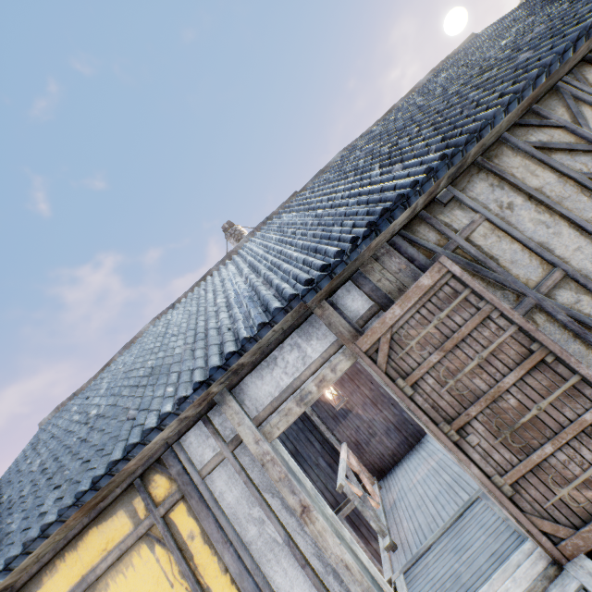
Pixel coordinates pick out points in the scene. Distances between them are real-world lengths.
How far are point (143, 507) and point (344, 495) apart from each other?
20.2 ft

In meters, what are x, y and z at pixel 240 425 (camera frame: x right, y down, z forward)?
(-0.56, 1.29, 2.95)

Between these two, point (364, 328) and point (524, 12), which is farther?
point (524, 12)

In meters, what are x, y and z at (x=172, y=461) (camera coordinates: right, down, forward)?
(-1.25, 1.68, 3.01)

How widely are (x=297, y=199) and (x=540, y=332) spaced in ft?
16.5

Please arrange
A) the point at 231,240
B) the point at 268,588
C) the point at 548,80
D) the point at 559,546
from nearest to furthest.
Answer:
the point at 559,546, the point at 268,588, the point at 548,80, the point at 231,240

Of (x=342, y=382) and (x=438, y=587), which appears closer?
(x=438, y=587)

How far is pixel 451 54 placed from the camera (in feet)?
23.7

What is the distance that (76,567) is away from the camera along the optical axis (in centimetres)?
293

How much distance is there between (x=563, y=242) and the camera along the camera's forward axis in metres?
2.91

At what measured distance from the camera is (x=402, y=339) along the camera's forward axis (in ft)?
8.95

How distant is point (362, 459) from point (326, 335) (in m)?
5.79

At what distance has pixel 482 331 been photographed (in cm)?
250

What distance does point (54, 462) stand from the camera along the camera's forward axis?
3.68 m

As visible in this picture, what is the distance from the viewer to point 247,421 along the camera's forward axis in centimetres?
295

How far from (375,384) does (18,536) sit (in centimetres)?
690

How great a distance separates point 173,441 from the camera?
10.00 ft

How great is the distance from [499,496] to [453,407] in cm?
72

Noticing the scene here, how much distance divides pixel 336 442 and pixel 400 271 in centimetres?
599

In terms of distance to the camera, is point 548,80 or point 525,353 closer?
point 525,353

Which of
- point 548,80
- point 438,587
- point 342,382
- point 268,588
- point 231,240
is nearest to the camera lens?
point 268,588

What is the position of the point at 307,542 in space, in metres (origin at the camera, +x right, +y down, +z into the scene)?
(0.10, 2.19, 2.63)

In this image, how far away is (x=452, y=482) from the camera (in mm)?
4559
